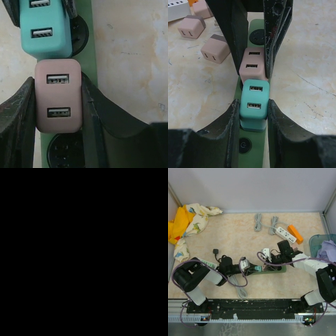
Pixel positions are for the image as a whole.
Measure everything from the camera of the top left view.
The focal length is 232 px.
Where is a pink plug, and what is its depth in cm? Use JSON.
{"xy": [58, 95], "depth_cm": 12.5}
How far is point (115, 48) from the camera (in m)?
0.21
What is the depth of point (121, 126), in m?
0.07
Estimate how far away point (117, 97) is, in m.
0.21
